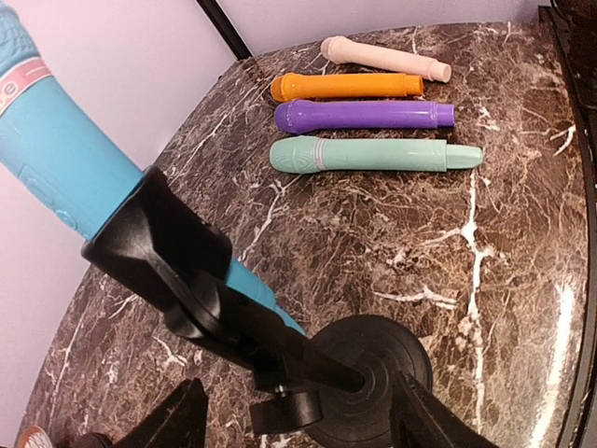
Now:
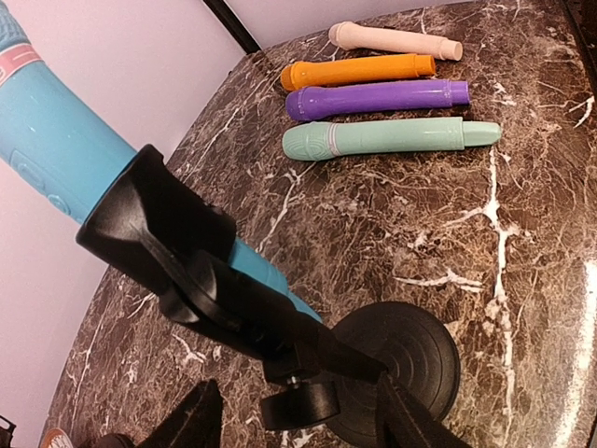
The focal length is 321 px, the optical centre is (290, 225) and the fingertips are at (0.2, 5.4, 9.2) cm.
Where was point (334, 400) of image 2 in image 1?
[318, 408]
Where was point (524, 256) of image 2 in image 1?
[498, 276]
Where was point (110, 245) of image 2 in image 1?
[116, 261]
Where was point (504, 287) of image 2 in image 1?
[477, 306]
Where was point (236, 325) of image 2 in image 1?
[235, 340]
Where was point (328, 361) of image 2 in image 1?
[312, 372]
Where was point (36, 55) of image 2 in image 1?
[47, 70]
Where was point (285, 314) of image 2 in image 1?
[276, 329]
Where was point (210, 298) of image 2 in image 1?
[213, 316]
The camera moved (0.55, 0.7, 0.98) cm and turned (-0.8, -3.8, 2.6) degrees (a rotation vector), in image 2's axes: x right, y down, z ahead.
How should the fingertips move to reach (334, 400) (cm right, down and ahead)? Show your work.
In image 1: (318, 408)
Lens distortion: noticeable, but triangulation still works here
Corrected for the turn = (318, 408) rotated by (0.8, 3.8, -2.6) degrees = (348, 402)
Parallax in x = 348 - 334 = 14 px
Pixels from centre = 348 - 290 = 58 px
Depth = (focal length × move right - pixels from centre × move ahead) / parallax = (321 × 0.55 - 58 × 0.98) / 14 = (176.55 - 56.84) / 14 = 119.71 / 14 = 8.6 cm
Right of the camera ≈ 1.3 cm
Down from the camera ≈ 5.3 cm
From the fingertips = (right, down, depth) - fingertips = (1.3, 5.3, 8.6) - (0.2, 5.4, 9.2) = (1.1, -0.1, -0.6) cm
Between the fingers? yes
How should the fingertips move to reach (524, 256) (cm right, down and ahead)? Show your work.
In image 1: (498, 276)
Lens distortion: too large to triangulate
Depth ≈ 19.5 cm
Right of the camera ≈ 17.5 cm
Down from the camera ≈ 2.3 cm
From the fingertips = (right, down, depth) - fingertips = (17.5, 2.3, 19.5) - (0.2, 5.4, 9.2) = (17.3, -3.1, 10.3) cm
Between the fingers? no
